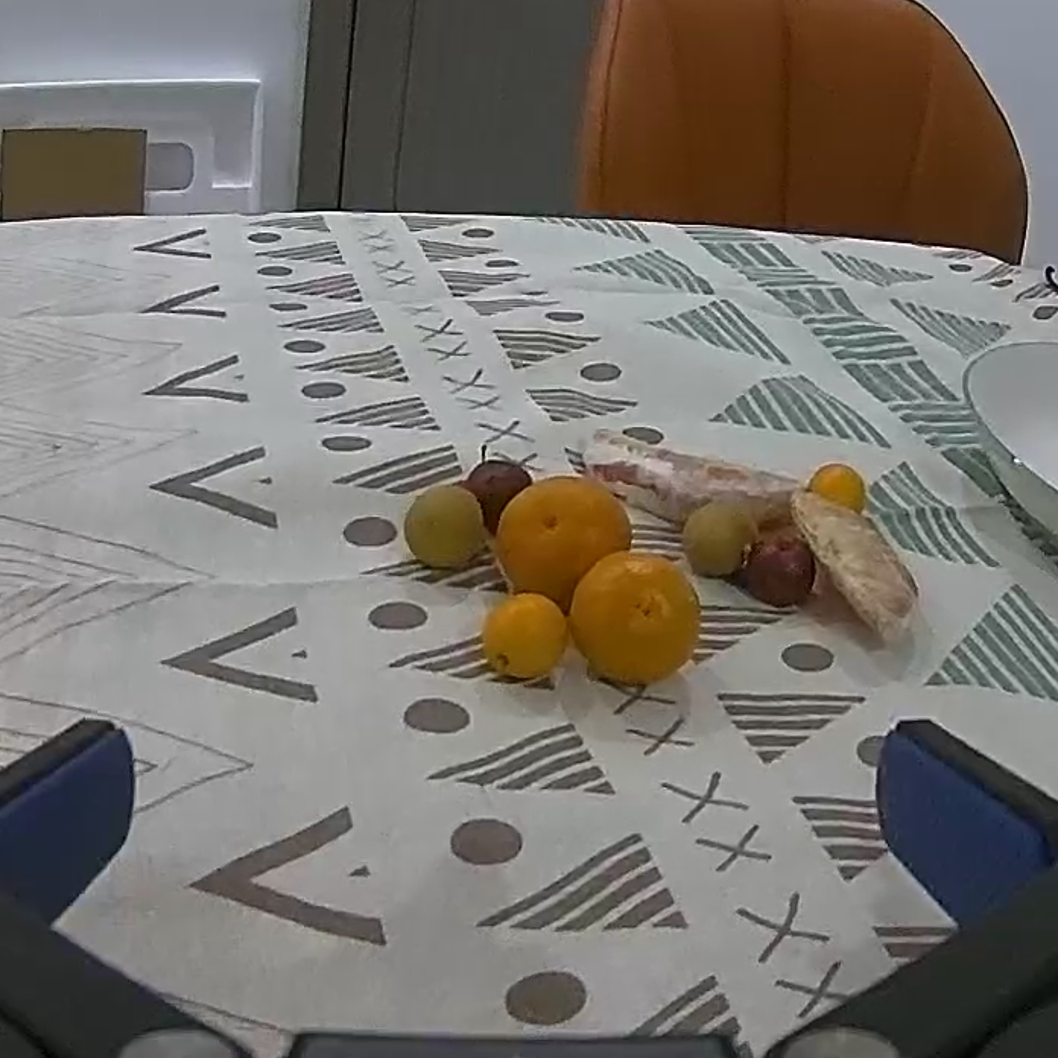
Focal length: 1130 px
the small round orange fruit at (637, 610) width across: 37 mm
